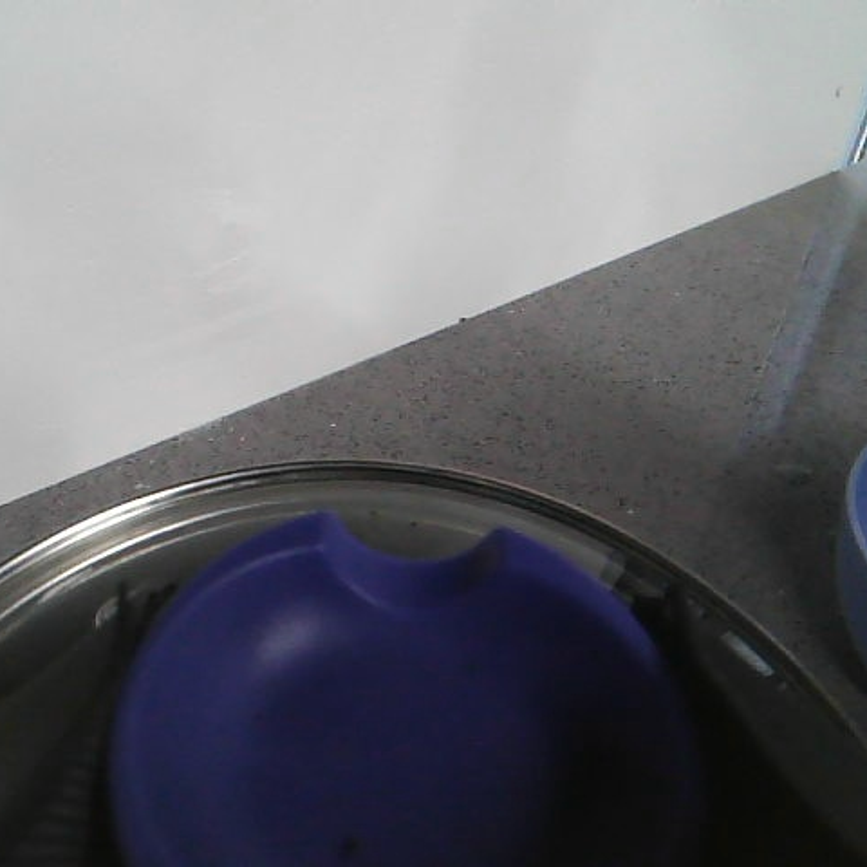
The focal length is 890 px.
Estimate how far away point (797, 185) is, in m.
0.67
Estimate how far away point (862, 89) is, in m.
0.65
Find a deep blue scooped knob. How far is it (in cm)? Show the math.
Pixel: (340, 703)
Opposite edges: (127, 690), (674, 690)
Size in pixels = 674 - 127 = 547 px
Physical size ≈ 5.5 cm
Distance from the camera = focal length × physical size / size in pixels = 890 × 5.5 / 547 = 8.9 cm
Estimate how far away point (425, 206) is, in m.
0.45
